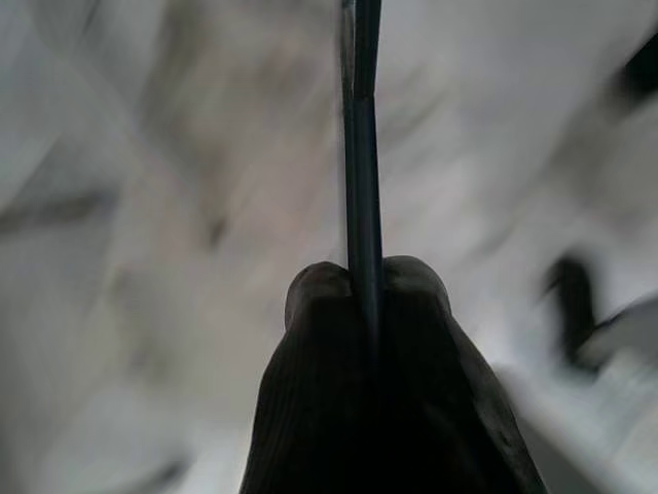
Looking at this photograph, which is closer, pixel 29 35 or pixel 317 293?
pixel 317 293

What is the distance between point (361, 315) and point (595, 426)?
73.2 centimetres

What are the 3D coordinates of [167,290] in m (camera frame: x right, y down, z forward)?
(-0.317, 0.088, 0.803)

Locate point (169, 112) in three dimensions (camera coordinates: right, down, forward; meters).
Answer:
(-0.320, -0.260, 0.820)

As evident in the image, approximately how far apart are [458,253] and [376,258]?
598 mm

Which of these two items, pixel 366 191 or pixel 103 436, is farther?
pixel 103 436

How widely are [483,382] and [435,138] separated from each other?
0.629 m

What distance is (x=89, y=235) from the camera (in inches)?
32.84

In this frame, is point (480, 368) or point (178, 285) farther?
point (178, 285)

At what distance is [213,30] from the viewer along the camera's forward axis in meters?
0.814

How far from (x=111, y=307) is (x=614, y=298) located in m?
0.885

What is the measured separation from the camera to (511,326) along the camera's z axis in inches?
25.16

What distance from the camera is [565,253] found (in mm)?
624

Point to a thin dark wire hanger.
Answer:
(359, 124)

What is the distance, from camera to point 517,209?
24.90 inches

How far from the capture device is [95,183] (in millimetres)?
836

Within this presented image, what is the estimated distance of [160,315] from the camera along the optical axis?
0.809 m

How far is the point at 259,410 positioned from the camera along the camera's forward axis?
6.4 cm
